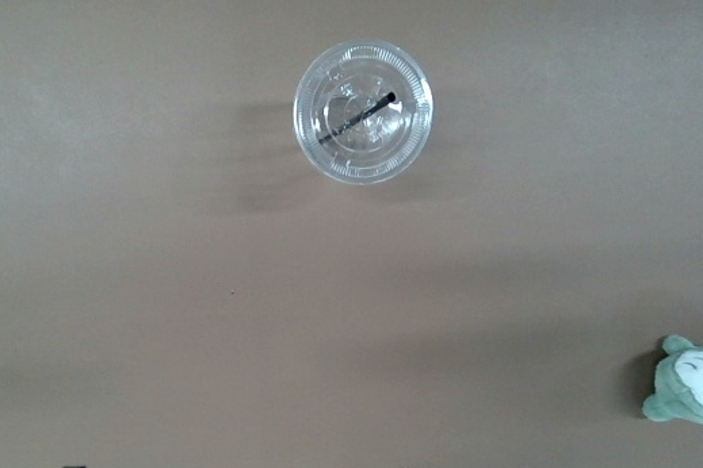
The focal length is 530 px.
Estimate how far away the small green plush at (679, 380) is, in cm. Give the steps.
Physical size: about 8.5 cm
Edges: (677, 419), (683, 336)
Size in the image = sqrt((683 - 677)^2 + (419 - 336)^2) = 83 px
Depth = focal length * physical size / size in the image = 530 * 8.5 / 83 = 54.3 cm
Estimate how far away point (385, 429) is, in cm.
57.6
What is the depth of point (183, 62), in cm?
49.2
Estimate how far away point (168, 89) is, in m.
0.498
